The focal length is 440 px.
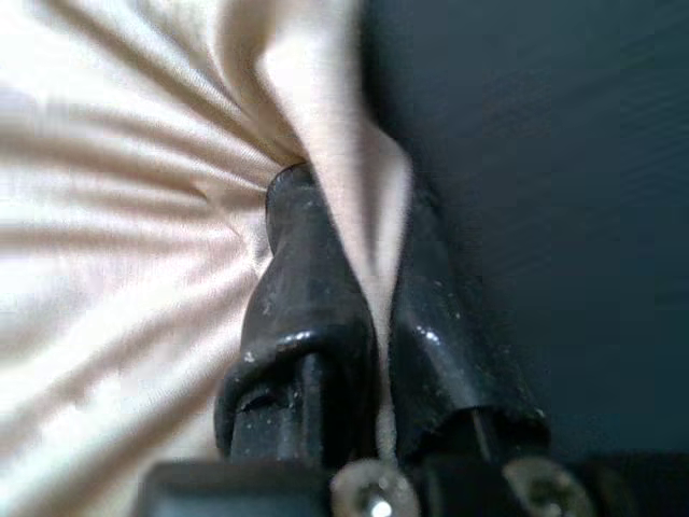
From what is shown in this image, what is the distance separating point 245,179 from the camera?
0.281ft

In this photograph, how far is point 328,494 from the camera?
0.162 ft

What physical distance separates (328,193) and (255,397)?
0.030 metres

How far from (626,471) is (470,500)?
0.84 inches

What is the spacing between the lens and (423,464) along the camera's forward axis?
0.058 meters

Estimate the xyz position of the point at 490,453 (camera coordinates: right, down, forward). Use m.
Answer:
(0.024, 0.032, 0.068)

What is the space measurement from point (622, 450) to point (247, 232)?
0.343ft

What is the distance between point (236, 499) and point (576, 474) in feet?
0.140

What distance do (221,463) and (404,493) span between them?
23mm

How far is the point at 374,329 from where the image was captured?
2.27 inches

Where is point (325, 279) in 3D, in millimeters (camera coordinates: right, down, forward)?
(-2, 3, 56)

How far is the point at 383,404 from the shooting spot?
0.060m

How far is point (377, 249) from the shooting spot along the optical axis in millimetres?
60

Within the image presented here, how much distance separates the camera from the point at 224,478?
51 millimetres

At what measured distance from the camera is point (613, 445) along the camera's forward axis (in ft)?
0.345

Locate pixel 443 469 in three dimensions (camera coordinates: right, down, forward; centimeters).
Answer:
(1.3, 2.8, 5.5)

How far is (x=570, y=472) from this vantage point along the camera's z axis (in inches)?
2.18
